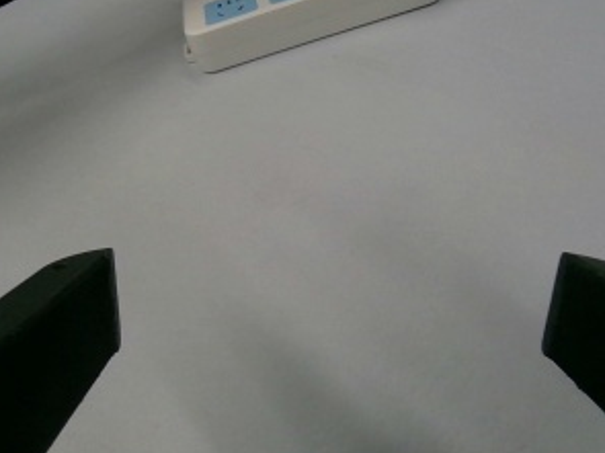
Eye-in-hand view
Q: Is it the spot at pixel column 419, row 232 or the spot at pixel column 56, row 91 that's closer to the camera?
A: the spot at pixel column 419, row 232
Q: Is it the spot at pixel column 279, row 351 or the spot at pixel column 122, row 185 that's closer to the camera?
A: the spot at pixel column 279, row 351
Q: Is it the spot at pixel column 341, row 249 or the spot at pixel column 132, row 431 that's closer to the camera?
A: the spot at pixel column 132, row 431
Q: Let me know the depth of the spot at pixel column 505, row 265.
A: approximately 16.7 centimetres
